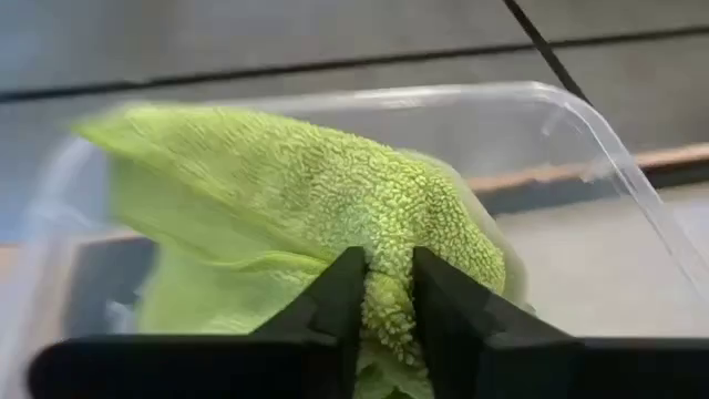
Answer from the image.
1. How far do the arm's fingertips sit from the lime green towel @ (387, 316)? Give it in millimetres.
26 mm
